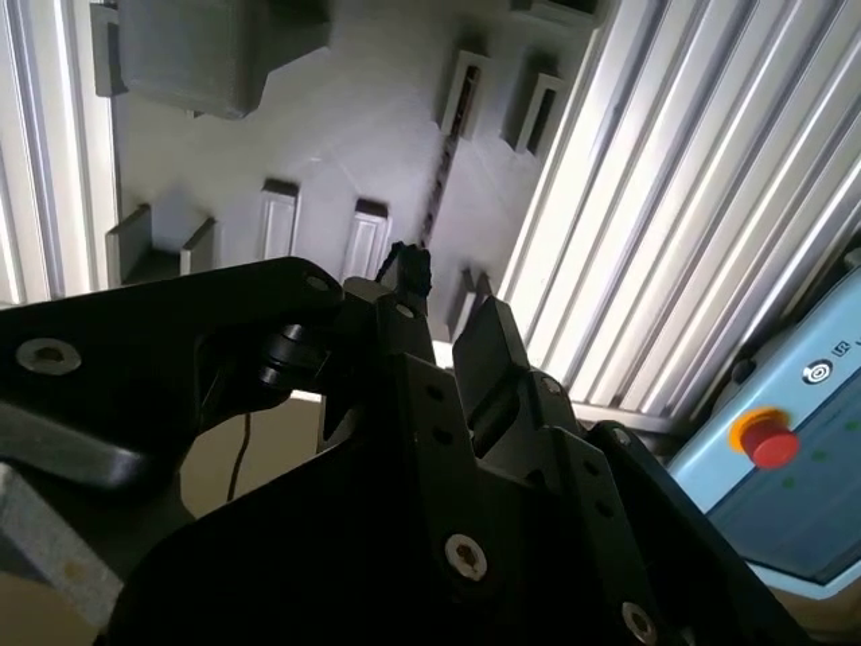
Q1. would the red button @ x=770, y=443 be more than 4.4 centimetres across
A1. No.

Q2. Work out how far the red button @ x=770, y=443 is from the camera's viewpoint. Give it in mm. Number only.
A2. 311

